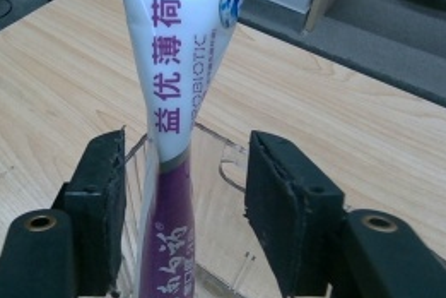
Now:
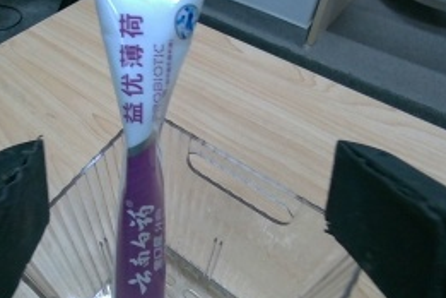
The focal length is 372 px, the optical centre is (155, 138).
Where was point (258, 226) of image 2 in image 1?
hidden
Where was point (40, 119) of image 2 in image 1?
[39, 117]
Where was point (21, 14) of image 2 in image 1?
[11, 3]
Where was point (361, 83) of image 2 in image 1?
[360, 68]
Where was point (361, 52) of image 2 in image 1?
[360, 37]
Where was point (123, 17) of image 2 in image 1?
[157, 2]
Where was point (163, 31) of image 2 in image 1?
[204, 18]
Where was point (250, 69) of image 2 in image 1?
[263, 58]
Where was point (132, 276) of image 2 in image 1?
out of view
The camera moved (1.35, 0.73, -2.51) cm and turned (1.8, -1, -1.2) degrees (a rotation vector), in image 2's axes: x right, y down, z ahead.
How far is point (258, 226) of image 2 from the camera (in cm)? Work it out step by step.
In image 1: hidden, so can't triangulate
Depth by eye ≈ 17.2 cm
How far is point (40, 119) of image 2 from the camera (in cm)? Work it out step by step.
In image 1: (39, 117)
Lens distortion: small
Corrected for the turn = (39, 117) rotated by (-1.8, 1, 1.2) degrees = (47, 126)
Disparity in x = 47 - 40 = 7 px, too small to triangulate
Depth by eye ≈ 33.4 cm
